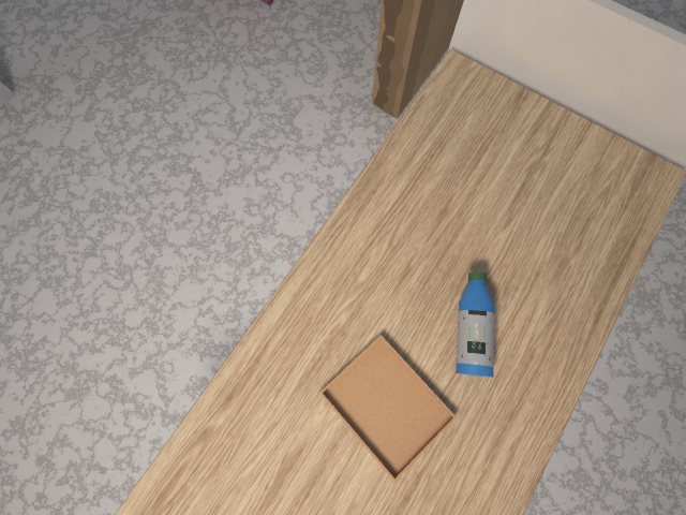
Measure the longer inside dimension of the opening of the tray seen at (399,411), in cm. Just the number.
17
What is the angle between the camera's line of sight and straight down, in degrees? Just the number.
16
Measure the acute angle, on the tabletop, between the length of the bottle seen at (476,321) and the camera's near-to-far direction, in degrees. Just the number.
8
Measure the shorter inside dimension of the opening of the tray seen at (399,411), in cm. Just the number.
13
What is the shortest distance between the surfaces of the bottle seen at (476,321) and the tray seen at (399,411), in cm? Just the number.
5
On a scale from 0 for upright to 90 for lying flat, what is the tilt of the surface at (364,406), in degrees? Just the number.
90
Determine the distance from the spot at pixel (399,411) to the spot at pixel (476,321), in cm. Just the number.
19
